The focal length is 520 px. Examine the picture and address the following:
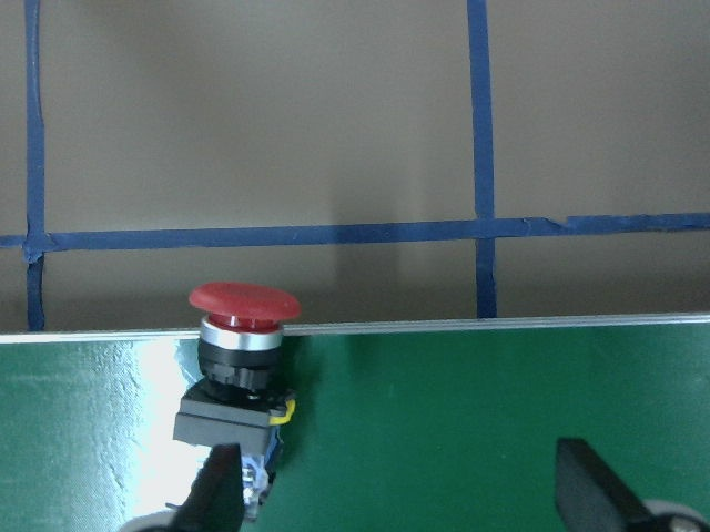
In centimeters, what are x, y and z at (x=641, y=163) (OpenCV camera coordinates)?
(14.6, -5.3, 26.5)

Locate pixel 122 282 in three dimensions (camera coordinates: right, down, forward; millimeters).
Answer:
(-127, 9, 280)

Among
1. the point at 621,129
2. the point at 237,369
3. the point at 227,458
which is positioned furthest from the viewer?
the point at 621,129

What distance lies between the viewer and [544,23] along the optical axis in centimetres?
26.8

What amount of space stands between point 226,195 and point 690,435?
0.237m

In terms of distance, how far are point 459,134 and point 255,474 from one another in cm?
19.0

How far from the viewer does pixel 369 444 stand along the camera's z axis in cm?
20.3

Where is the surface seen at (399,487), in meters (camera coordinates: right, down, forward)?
(0.017, 0.087, 0.203)

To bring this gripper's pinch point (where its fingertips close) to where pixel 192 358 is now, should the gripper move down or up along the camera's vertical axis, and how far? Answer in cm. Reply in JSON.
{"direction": "up", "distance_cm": 2.0}

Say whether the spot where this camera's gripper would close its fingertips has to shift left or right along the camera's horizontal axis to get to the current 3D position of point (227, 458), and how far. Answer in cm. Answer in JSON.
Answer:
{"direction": "left", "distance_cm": 4.6}

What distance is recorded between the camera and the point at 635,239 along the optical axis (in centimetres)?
26.5

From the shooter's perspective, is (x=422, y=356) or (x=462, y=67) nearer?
(x=422, y=356)

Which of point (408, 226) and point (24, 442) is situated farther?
point (408, 226)

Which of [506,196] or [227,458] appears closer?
[227,458]

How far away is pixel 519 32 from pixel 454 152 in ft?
0.233

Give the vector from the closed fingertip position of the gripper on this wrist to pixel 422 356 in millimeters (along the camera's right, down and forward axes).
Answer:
(14, -22, 43)

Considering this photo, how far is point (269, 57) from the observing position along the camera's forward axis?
0.276m

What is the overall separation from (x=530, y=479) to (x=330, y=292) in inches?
5.11

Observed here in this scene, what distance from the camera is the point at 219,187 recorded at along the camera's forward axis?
277mm

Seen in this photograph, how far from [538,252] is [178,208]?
192 mm

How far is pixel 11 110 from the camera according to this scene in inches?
11.13

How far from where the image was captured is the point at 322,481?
0.204 meters

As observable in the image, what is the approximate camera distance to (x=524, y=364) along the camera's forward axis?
20.0 cm

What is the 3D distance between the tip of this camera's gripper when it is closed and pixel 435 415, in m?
0.046

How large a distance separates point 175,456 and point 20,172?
0.609 feet

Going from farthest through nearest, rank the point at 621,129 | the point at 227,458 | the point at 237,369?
the point at 621,129 → the point at 237,369 → the point at 227,458

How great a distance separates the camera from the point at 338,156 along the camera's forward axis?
274 mm
